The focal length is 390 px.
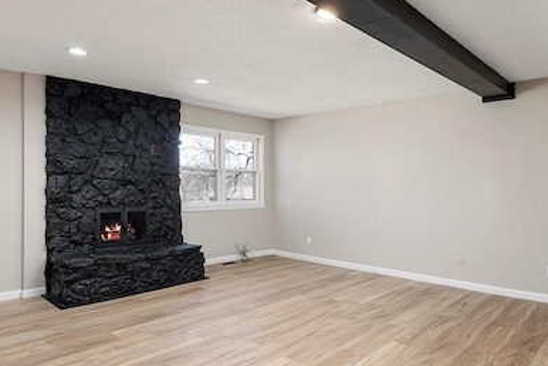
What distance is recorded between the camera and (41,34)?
3.10m

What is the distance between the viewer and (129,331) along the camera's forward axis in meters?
3.30

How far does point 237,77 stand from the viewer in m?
4.30

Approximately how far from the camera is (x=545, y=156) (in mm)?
4265

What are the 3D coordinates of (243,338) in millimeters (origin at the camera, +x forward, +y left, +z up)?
(3160, 255, -1275)

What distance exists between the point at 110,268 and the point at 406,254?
3.78 m

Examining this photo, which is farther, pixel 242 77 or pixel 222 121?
pixel 222 121

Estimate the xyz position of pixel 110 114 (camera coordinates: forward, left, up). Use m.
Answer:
(4.83, 2.07, 0.87)

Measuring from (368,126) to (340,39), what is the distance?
2.74 meters

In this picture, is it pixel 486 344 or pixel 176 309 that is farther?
pixel 176 309

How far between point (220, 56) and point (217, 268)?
3.32 m

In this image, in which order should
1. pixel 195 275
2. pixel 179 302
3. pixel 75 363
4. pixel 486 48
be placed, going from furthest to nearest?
1. pixel 195 275
2. pixel 179 302
3. pixel 486 48
4. pixel 75 363

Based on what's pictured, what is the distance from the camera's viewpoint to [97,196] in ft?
15.6

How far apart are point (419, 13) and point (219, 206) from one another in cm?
434

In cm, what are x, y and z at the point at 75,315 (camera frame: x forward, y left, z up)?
(368, 191, -128)

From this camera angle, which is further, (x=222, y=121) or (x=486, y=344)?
(x=222, y=121)

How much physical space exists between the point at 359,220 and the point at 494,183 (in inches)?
74.1

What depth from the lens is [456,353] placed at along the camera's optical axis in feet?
9.52

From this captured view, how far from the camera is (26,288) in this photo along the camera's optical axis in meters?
4.26

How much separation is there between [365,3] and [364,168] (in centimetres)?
378

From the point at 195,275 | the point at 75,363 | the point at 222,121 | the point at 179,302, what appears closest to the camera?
the point at 75,363

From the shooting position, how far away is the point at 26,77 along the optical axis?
4259 millimetres

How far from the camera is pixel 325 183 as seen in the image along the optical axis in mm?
6284
